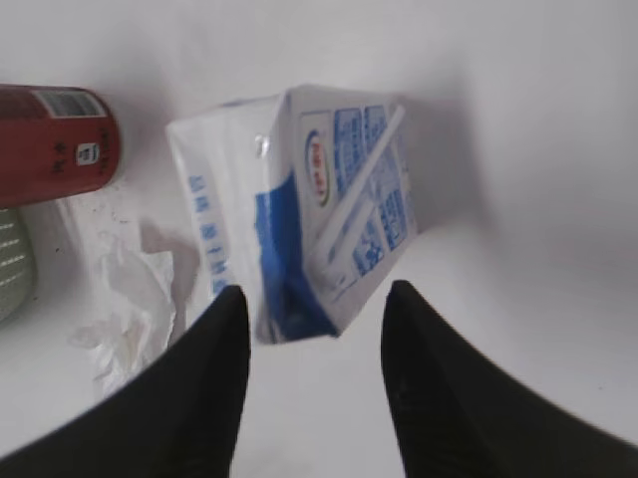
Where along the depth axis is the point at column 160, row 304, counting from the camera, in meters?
0.282 m or so.

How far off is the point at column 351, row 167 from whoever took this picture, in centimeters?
It's about 15.2 cm away.

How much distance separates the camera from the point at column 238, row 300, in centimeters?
The point at column 238, row 300 sits about 10.9 cm away.

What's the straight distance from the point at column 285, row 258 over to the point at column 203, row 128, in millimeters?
Roughly 40 mm.

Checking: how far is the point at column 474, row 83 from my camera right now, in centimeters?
Roughly 19.9 cm from the viewpoint.

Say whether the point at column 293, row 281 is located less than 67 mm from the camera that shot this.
Nope.

